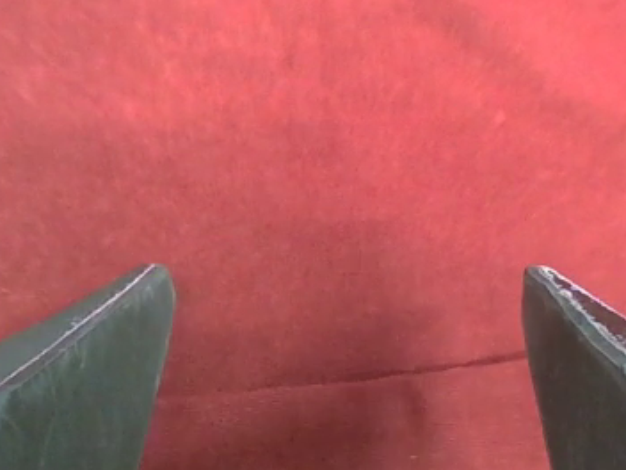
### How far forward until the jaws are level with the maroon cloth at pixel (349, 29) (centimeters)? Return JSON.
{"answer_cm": 7.8}

